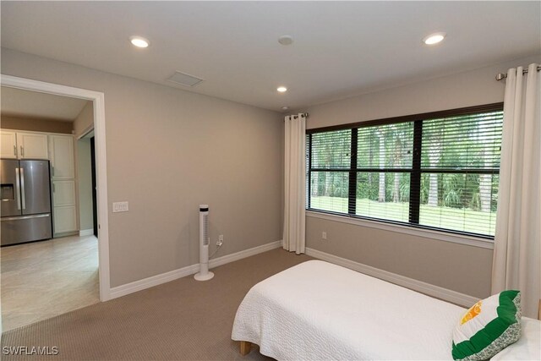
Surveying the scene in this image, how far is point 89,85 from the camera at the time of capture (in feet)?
8.66

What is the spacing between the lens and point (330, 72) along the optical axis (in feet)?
9.08

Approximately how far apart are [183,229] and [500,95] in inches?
159

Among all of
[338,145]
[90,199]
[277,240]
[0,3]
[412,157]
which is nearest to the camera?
[0,3]

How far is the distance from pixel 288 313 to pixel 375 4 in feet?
7.04

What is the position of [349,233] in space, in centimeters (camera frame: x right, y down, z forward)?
(123, 83, 380)

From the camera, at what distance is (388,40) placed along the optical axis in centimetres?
206

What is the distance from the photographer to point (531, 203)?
231 centimetres

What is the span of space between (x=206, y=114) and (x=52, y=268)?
334 cm

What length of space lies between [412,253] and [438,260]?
10.9 inches

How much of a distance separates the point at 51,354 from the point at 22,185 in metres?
4.46

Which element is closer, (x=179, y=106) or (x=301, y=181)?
(x=179, y=106)

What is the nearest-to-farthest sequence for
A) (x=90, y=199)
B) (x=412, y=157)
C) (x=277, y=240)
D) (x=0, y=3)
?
(x=0, y=3), (x=412, y=157), (x=277, y=240), (x=90, y=199)

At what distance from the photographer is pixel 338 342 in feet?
4.63

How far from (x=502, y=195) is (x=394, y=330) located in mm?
2009

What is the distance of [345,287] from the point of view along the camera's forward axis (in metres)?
2.00

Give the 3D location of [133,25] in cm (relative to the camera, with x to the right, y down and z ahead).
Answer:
(-103, -117, 185)

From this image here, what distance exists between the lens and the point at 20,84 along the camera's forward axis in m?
2.28

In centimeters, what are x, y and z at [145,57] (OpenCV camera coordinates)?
(-122, -120, 239)

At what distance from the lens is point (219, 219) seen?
388 centimetres

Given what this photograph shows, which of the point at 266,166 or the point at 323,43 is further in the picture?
the point at 266,166

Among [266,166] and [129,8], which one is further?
[266,166]

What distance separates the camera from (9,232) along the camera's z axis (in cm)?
478
